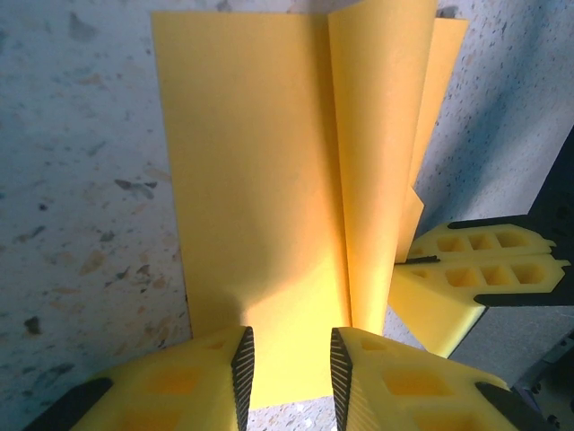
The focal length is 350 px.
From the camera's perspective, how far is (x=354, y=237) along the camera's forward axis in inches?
3.73

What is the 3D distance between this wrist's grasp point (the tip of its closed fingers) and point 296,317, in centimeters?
1.5

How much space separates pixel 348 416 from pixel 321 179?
5.2 centimetres

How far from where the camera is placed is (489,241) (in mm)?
145

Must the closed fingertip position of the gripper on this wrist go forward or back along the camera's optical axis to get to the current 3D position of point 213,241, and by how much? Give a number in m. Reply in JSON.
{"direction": "back", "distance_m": 0.021}

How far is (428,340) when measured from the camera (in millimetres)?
138

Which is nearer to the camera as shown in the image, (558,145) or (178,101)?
(178,101)

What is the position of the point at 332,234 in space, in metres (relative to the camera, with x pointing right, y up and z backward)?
(0.013, -0.005, -0.098)

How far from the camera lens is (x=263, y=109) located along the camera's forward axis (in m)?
0.065

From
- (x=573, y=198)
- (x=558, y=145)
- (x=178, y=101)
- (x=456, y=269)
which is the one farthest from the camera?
(x=558, y=145)

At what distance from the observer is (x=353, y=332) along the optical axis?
0.082 m

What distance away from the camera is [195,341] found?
7.8cm

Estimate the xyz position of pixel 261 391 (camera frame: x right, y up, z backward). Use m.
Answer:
(-0.009, -0.060, -0.117)

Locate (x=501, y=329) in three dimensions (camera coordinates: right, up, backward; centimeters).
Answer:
(7.7, -4.1, -12.3)

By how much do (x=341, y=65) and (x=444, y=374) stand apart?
0.199 feet

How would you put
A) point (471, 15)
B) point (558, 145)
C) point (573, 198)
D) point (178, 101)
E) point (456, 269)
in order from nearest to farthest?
1. point (178, 101)
2. point (471, 15)
3. point (456, 269)
4. point (573, 198)
5. point (558, 145)

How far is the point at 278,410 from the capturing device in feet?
0.455

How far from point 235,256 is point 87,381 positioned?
36 mm

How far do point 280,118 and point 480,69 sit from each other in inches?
4.28

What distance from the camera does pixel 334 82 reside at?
0.231ft

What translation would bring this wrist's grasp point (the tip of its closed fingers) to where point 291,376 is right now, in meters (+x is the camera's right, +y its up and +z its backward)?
(0.001, -0.024, -0.032)

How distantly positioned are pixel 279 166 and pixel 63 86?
0.042 m

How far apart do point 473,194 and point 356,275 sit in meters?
0.146

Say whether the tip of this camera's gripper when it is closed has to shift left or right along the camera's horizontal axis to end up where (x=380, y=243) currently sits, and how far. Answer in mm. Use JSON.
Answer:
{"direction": "right", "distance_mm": 24}

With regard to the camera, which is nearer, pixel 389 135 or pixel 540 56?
pixel 389 135

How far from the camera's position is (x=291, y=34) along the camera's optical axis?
2.46 inches
